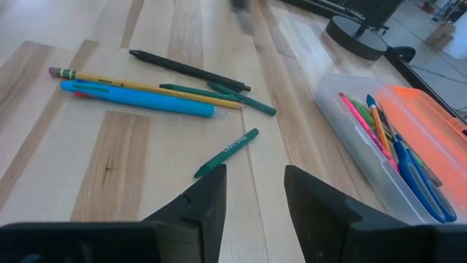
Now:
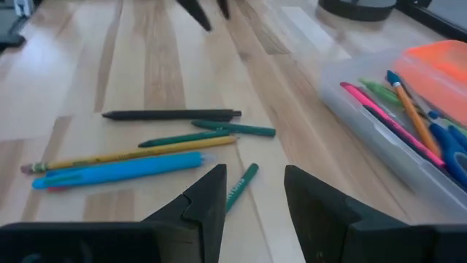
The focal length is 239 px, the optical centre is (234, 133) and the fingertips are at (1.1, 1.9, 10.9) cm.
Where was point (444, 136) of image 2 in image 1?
[403, 151]
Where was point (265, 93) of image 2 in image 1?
[271, 82]
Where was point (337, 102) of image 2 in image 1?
[328, 105]
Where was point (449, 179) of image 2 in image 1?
[401, 175]
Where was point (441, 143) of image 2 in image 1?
[398, 155]
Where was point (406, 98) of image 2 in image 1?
[378, 118]
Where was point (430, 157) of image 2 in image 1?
[390, 162]
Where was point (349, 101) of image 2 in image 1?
[340, 106]
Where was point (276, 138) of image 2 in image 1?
[274, 118]
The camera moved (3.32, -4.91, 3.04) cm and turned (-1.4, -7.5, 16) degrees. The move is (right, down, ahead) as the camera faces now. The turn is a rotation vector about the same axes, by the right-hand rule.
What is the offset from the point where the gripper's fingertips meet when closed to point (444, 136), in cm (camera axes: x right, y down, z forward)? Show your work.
Match in image 1: (403, 151)
Lens distortion: small
Without the rotation = (403, 151) rotated by (1.4, 7.5, -16) degrees = (452, 90)
Parallax in y = 90 − 136 = -46 px
Pixels from centre = 90 − 133 = -43 px
Depth = (focal length × move down − pixels from centre × move ahead) / parallax = (239 × (-4.91) − (-43) × 3.04) / (-46) = (-1173.49 − (-130.72)) / (-46) = -1042.77 / (-46) = 22.7 cm
Right of the camera ≈ 20.3 cm
Down from the camera ≈ 0.3 cm
Offset = (right, down, depth) − fingertips = (20.3, 0.3, 22.7) − (1.1, 1.9, 10.9) = (19.2, -1.6, 11.8) cm
Between the fingers? no
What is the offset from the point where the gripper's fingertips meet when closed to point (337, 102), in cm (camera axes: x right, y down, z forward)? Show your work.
Match in image 1: (328, 105)
Lens distortion: small
Without the rotation = (328, 105) rotated by (1.4, 7.5, -16) degrees = (353, 66)
Parallax in y = 66 − 102 = -36 px
Pixels from centre = 66 − 133 = -67 px
Depth = (focal length × move down − pixels from centre × move ahead) / parallax = (239 × (-4.91) − (-67) × 3.04) / (-36) = (-1173.49 − (-203.68)) / (-36) = -969.81 / (-36) = 26.9 cm
Right of the camera ≈ 11.7 cm
Down from the camera ≈ -3.5 cm
Offset = (right, down, depth) − fingertips = (11.7, -3.5, 26.9) − (1.1, 1.9, 10.9) = (10.6, -5.4, 16.0) cm
Between the fingers? no
